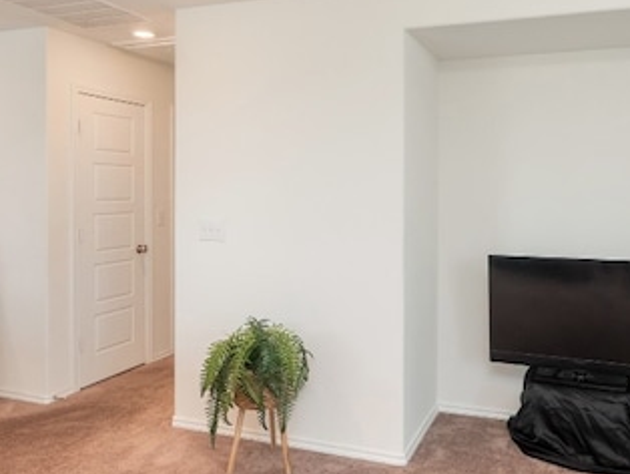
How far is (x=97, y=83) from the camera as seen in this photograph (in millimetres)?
4290

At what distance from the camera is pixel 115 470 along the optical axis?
3088 millimetres

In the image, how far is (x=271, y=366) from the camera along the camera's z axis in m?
2.83

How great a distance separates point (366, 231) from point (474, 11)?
4.08 ft

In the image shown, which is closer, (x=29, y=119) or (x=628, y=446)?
(x=628, y=446)

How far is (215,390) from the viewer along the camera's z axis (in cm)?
284

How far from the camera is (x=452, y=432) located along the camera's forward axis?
129 inches

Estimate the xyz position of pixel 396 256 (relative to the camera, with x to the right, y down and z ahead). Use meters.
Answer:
(0.44, 0.09, 2.89)

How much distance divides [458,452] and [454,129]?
188cm

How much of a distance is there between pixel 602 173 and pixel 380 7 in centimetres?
158

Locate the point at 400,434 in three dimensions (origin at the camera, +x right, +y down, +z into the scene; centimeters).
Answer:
(47, 102, 297)

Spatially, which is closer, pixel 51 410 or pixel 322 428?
pixel 322 428

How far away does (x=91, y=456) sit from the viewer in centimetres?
326

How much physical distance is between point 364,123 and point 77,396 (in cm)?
280

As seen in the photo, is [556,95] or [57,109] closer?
[556,95]

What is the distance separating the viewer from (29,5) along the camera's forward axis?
3433 mm

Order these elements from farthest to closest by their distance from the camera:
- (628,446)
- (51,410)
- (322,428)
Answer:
1. (51,410)
2. (322,428)
3. (628,446)

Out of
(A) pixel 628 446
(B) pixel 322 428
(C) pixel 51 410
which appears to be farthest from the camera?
(C) pixel 51 410

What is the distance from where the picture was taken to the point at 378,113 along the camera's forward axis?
286cm

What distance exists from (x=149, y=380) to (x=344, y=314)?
206 cm

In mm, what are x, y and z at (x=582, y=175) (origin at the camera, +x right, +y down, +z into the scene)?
(1584, -361, 3075)

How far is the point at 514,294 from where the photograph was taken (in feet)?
9.97

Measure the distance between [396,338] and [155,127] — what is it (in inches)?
115
